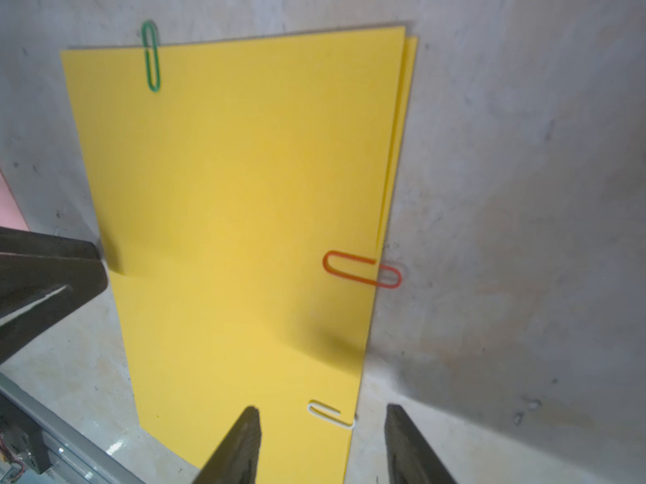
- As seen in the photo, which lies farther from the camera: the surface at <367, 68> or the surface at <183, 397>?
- the surface at <183, 397>
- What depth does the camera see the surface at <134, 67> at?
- 11.0cm
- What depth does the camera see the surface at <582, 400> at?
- 7.7cm
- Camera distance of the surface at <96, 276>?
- 13.7cm
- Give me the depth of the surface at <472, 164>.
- 7.4cm
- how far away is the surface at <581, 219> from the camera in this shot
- 6.8cm
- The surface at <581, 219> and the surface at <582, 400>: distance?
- 5.1cm
